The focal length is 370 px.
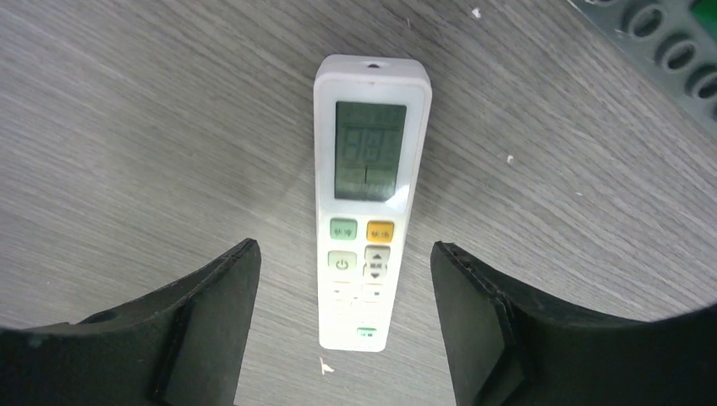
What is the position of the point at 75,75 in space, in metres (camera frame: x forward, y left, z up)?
(0.127, 0.100, 0.045)

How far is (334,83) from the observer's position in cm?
10.6

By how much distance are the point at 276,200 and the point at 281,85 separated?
0.05 metres

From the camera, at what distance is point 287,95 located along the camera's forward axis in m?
0.13

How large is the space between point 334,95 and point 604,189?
0.12 meters

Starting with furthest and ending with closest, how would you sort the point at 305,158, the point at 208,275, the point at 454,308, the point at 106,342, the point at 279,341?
the point at 279,341 > the point at 305,158 > the point at 454,308 > the point at 208,275 > the point at 106,342

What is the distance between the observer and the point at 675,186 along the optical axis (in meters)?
0.15

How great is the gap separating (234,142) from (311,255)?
6.8 cm

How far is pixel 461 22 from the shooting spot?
0.367 ft

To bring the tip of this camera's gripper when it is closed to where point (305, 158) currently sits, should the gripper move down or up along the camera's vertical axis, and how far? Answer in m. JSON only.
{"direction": "up", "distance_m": 0.036}

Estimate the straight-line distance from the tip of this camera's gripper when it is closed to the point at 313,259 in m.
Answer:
0.04

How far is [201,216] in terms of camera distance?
16.7 cm

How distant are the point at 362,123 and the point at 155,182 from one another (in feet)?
0.33

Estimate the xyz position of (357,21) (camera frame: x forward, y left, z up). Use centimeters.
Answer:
(11.3, 0.0, 5.7)

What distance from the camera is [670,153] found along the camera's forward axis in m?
0.14

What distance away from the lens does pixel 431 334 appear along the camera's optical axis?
22.0 centimetres

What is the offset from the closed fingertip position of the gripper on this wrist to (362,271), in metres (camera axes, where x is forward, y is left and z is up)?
(0.006, -0.005, -0.011)

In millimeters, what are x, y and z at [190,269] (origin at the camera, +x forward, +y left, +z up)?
(190, 88, -34)

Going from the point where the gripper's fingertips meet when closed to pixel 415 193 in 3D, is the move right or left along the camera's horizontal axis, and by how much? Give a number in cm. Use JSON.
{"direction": "right", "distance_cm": 2.7}

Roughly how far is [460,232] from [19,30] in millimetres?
178

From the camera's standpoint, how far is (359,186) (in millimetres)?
128

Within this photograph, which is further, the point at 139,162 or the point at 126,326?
the point at 139,162

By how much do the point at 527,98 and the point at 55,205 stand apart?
8.08 inches

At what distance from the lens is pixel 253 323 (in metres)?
0.22

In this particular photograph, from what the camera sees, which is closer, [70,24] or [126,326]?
[126,326]

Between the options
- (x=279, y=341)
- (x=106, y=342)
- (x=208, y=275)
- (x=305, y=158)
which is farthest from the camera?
(x=279, y=341)
